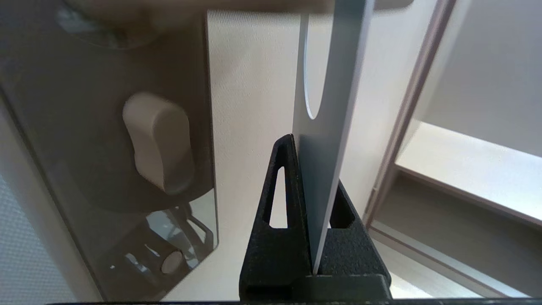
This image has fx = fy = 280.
Which is nearer to us in this shot, the spot at pixel x=499, y=174 or the spot at pixel x=419, y=196?
Answer: The spot at pixel x=499, y=174
how far is it the spot at pixel x=460, y=79 to the spot at pixel x=419, y=196
Answer: Roughly 22.4 inches
Looking at this photo, what's the depth of the spot at pixel x=420, y=76?
Answer: Roughly 30.2 inches
Determine the additional camera distance of the spot at pixel x=499, y=170 over the spot at pixel x=287, y=56.
Answer: Roughly 31.4 inches
